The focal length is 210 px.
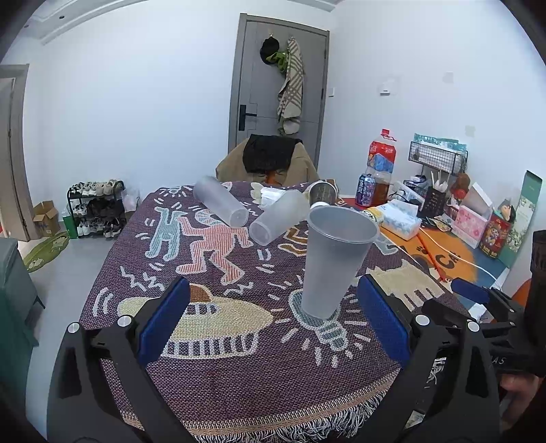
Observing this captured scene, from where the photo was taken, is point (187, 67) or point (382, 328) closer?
point (382, 328)

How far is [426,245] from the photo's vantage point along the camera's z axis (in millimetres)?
496

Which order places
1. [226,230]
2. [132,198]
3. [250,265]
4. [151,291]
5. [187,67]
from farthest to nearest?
[132,198] → [187,67] → [226,230] → [250,265] → [151,291]

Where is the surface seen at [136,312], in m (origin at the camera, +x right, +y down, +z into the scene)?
(-0.200, 0.138, 0.237)

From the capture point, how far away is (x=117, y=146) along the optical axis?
1.429 meters

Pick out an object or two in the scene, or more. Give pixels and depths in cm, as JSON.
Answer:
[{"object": "grey frosted plastic cup", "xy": [332, 261], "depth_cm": 21.4}, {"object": "patterned woven cloth", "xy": [239, 368], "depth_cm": 19.8}]

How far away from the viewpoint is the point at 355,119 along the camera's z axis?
139.7 cm

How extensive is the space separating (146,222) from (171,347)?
354mm

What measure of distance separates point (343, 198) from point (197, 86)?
153.8 centimetres

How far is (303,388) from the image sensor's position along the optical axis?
0.177 m

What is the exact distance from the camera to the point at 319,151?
1.996 metres

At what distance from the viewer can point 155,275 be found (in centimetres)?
32.1

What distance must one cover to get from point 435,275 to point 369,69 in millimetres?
1440

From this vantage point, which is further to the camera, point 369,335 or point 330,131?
point 330,131

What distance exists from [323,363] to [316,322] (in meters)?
0.069

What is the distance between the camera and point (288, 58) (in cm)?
142.6

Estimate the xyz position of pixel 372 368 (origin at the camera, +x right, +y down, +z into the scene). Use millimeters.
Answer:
(128, 193, 195)

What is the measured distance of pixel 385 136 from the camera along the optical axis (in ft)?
2.230
